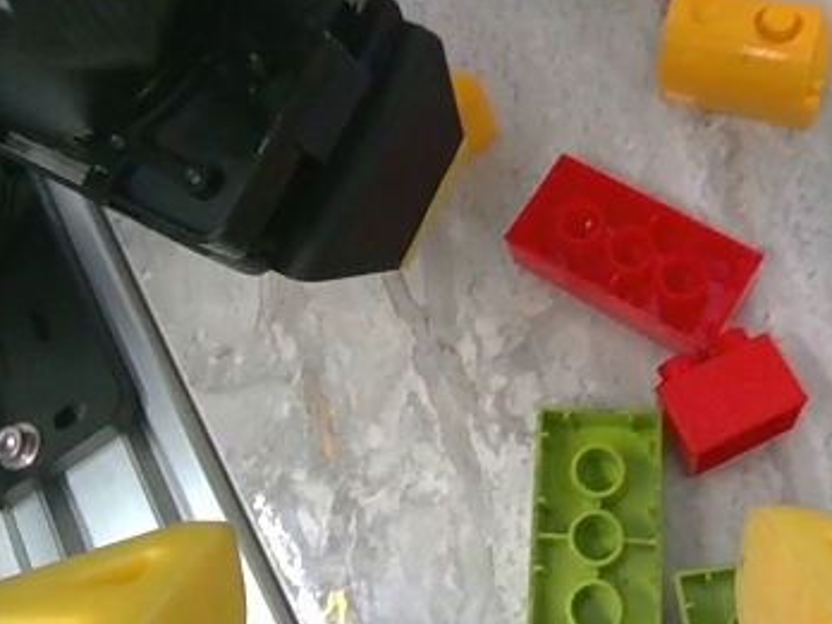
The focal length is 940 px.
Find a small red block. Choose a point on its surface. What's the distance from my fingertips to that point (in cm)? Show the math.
Where the fingertips would meet: pixel (489, 557), depth ≈ 9.3 cm
Small red block: pixel (739, 400), depth ≈ 22.4 cm
Forward = object depth − fingertip depth = 22.4 − 9.3 = 13.1 cm
Right of the fingertips ≈ 6.2 cm
Down from the fingertips ≈ 1.2 cm
Total distance = √(forward² + right² + down²) = √(13.1² + 6.2² + 1.2²) = 14.5 cm
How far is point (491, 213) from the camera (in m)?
0.292
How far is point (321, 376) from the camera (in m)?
0.280
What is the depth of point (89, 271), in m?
0.311
